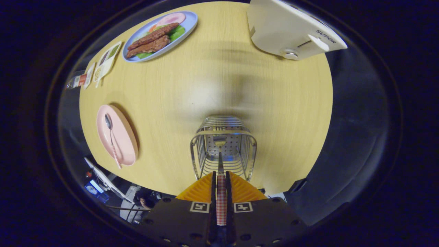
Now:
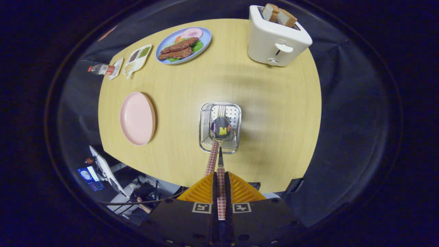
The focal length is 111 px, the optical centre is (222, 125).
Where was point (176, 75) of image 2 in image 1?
[150, 74]
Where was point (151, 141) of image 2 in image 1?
[138, 159]
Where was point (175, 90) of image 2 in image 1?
[151, 96]
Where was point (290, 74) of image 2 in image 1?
[303, 69]
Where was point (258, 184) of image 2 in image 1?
[264, 189]
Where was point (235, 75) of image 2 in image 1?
[235, 69]
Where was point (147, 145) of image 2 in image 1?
[136, 164]
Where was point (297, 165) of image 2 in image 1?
[302, 168]
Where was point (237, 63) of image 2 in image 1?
[236, 51]
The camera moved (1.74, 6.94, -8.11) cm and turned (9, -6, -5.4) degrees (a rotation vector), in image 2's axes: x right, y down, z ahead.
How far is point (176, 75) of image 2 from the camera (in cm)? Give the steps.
In image 1: (150, 74)
Lens distortion: too large to triangulate
Estimated depth: about 28.9 cm
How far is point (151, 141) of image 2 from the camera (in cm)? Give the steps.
In image 1: (138, 159)
Lens distortion: too large to triangulate
Estimated depth: about 33.3 cm
